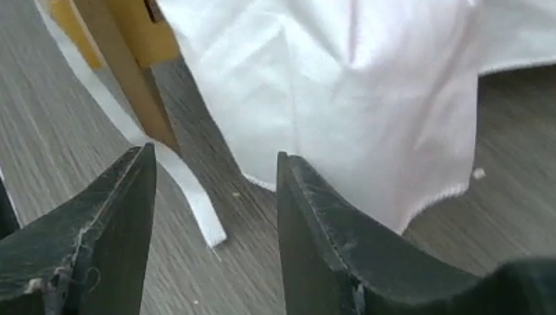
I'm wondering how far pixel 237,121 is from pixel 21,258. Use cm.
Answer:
9.2
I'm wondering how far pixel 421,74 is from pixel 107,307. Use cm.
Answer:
10.5
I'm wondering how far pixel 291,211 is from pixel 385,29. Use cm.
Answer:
6.4
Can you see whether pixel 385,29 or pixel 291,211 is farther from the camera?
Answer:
pixel 385,29
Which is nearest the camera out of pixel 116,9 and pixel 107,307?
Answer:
pixel 107,307
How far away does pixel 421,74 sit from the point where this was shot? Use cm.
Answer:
16.2
